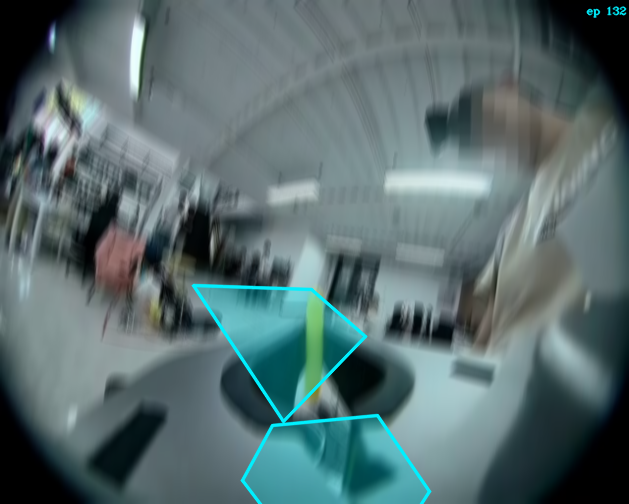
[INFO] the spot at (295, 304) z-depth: 4.7 m
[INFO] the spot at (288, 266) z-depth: 4.6 m
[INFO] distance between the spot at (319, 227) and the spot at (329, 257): 1.6 m
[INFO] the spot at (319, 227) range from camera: 4.6 m
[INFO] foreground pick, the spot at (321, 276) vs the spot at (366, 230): the spot at (366, 230)
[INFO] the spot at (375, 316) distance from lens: 2.4 m
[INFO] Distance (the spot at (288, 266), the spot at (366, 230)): 2.6 m
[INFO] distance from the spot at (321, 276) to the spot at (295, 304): 1.5 m
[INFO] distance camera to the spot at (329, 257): 5.8 m
